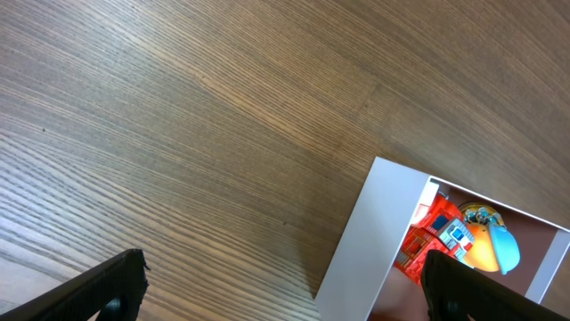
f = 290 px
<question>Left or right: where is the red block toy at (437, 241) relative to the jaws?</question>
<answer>right</answer>
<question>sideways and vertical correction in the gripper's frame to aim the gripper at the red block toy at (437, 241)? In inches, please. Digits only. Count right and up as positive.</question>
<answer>[5.9, -4.8]</answer>
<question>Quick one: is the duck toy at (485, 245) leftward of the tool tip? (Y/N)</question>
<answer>N</answer>
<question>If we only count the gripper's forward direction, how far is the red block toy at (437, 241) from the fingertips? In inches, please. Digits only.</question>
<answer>5.8</answer>
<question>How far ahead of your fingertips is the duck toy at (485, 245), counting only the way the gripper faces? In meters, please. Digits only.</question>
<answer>0.151</answer>
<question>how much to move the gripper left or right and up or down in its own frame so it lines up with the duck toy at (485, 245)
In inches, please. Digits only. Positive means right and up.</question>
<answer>[7.9, -5.1]</answer>
